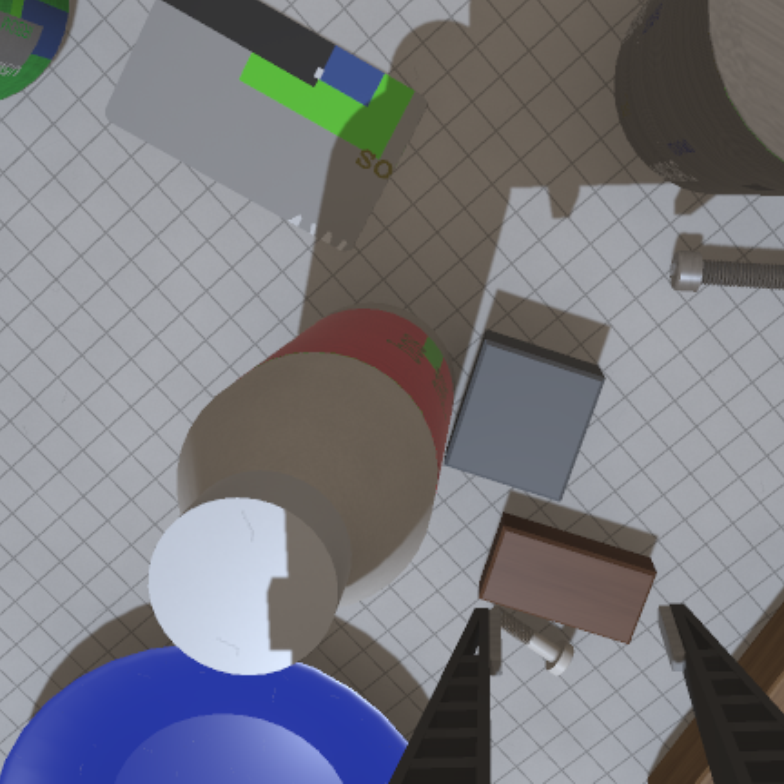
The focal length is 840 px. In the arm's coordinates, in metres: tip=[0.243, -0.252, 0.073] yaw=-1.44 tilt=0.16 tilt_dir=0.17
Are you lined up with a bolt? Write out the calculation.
Bolt: at (538, 643)
Going straight down, the gripper lands at: (548, 460)
Error right in the image ≈ -0.004 m
Error up in the image ≈ -0.067 m
Image right, in the arm's axes = (cos(yaw), sin(yaw)) = (cos(-1.44), sin(-1.44)) = (0.130, -0.991)
Image up, in the arm's axes = (-sin(yaw), cos(yaw)) = (0.991, 0.130)
Move = error right * image right + error up * image up = -0.004 * (0.130, -0.991) + (-0.067) * (0.991, 0.130) = (-0.067, -0.005) m
Goal = tip + move = (0.243, -0.252) + (-0.067, -0.005) = (0.176, -0.257) m
Length of the move = sqrt((-0.067)^2 + (-0.005)^2) = 0.067 m
Lined up (within 0.02 m)? 0.067 >= 0.02, so no
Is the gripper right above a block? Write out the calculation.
Block: at (523, 416)
Going straight down, the gripper lands at: (548, 460)
Error right in the image ≈ -0.007 m
Error up in the image ≈ 0.014 m
Image right, in the arm's axes = (cos(yaw), sin(yaw)) = (cos(-1.44), sin(-1.44)) = (0.130, -0.991)
Image up, in the arm's axes = (-sin(yaw), cos(yaw)) = (0.991, 0.130)
Move = error right * image right + error up * image up = -0.007 * (0.130, -0.991) + 0.014 * (0.991, 0.130) = (0.013, 0.009) m
Goal = tip + move = (0.243, -0.252) + (0.013, 0.009) = (0.256, -0.243) m
Length of the move = sqrt(0.013^2 + 0.009^2) = 0.016 m
Lined up (within 0.02 m)? 0.016 < 0.02, so yes
